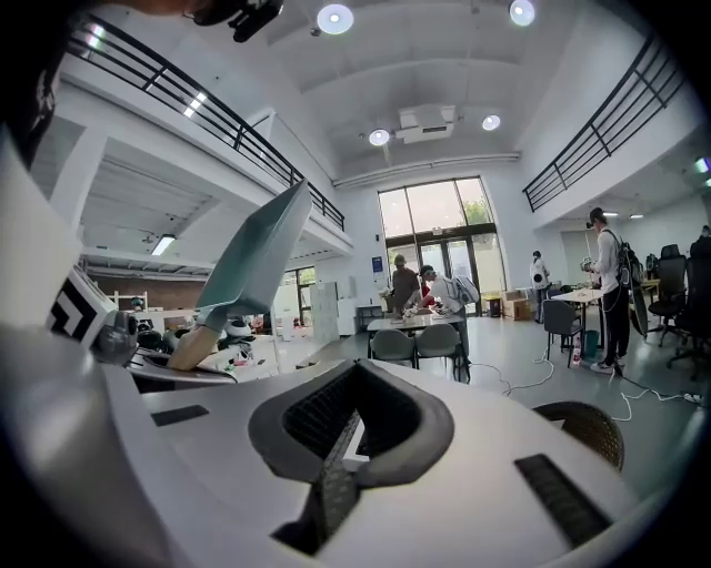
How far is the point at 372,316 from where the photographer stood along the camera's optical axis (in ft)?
16.403

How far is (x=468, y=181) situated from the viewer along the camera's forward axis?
456.9cm

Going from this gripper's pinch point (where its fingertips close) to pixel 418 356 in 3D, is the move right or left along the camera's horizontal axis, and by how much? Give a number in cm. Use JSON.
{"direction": "right", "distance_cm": 69.2}

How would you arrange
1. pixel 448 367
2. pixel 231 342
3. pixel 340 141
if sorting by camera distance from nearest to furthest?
1. pixel 231 342
2. pixel 448 367
3. pixel 340 141

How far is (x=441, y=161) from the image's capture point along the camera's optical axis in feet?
13.830

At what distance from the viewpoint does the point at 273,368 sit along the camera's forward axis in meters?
1.886

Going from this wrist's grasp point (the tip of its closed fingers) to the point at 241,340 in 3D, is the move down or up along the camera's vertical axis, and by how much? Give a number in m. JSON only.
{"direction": "down", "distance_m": 0.624}

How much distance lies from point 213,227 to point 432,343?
3.968 m

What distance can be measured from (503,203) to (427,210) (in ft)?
8.068

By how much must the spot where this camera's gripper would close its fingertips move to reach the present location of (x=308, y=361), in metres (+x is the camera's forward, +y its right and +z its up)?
(3.155, -1.008, -1.647)

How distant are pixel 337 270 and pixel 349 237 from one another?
115.6cm

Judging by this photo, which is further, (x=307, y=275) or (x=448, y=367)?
(x=307, y=275)

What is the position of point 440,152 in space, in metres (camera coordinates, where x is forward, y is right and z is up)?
(4.244, 2.640, 4.038)

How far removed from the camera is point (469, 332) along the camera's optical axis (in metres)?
3.340

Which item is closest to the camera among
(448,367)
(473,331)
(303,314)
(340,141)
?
(448,367)

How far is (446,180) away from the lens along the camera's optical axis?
15.643 ft

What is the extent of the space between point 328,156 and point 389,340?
218.88 inches

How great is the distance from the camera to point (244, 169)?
157.3cm

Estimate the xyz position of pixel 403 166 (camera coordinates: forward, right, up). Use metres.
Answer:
(4.553, 1.457, 3.517)

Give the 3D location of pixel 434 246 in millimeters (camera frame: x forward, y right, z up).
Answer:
(4849, 2396, 1026)

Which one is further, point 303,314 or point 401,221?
point 303,314

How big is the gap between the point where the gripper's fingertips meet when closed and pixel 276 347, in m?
2.291

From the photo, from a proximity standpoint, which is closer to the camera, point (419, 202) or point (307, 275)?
point (419, 202)

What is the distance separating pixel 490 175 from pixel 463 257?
2.934 meters

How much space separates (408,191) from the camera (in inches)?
203.88

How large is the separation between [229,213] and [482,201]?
6.692 metres

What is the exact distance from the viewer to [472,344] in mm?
2658
